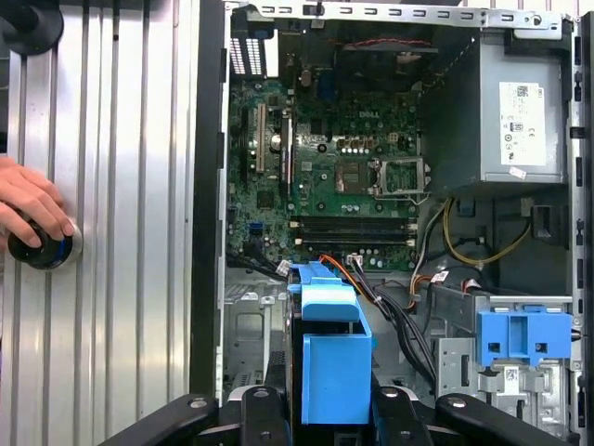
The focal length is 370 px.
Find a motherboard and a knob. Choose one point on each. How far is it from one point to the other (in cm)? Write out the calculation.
Motherboard: pixel (327, 169), depth ≈ 47.5 cm
Knob: pixel (54, 253), depth ≈ 44.4 cm
Gap across the image ≈ 35.1 cm
Depth gap = 47.5 - 44.4 = 3.1 cm
Distance = √(gap across the image² + depth gap²) = √(35.1² + 3.1²) = 35.2 cm
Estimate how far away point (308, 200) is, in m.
0.472
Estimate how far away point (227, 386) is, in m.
0.440
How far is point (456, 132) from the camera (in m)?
0.387
